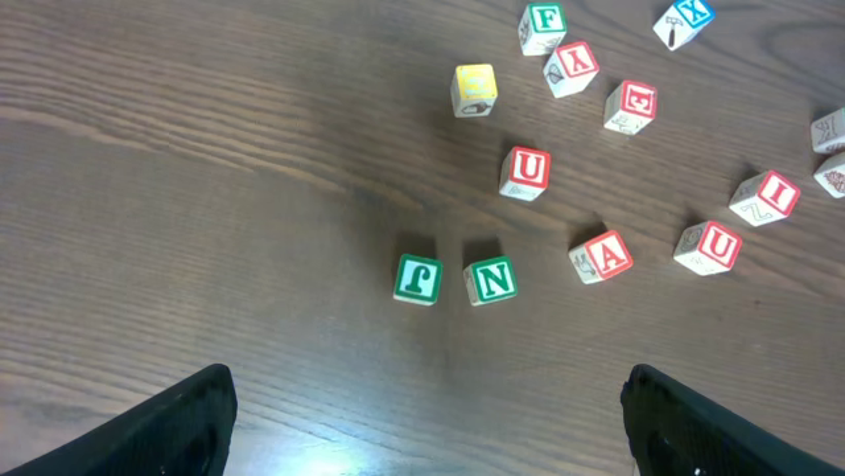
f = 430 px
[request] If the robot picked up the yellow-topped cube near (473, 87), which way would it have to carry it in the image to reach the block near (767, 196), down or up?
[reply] down
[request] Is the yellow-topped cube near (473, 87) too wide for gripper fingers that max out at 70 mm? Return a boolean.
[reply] false
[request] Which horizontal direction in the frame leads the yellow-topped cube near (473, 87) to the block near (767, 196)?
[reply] right
